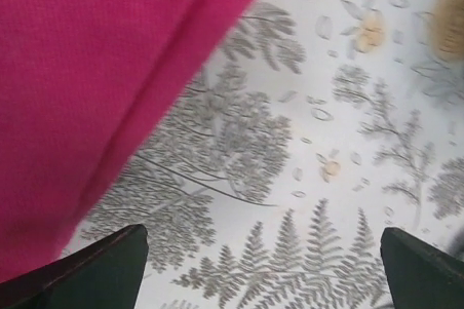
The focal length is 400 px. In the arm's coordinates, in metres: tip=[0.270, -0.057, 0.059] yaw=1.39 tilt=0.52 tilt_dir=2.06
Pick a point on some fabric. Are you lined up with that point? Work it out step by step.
Fabric: at (77, 36)
Where the gripper would land: (224, 177)
Offset right in the picture ≈ -0.047 m
Offset up in the picture ≈ 0.073 m
Picture right, in the arm's axes = (cos(yaw), sin(yaw)) = (cos(1.39), sin(1.39)) = (0.180, 0.984)
Picture up, in the arm's axes = (-sin(yaw), cos(yaw)) = (-0.984, 0.180)
Move = offset right × picture right + offset up × picture up = -0.047 × (0.180, 0.984) + 0.073 × (-0.984, 0.180) = (-0.080, -0.033) m
Target = tip + move = (0.270, -0.057) + (-0.080, -0.033) = (0.190, -0.090) m
Length of the move = √((-0.080)² + (-0.033)²) = 0.087 m
Lined up (within 0.02 m)? 0.087 ≥ 0.02, so no
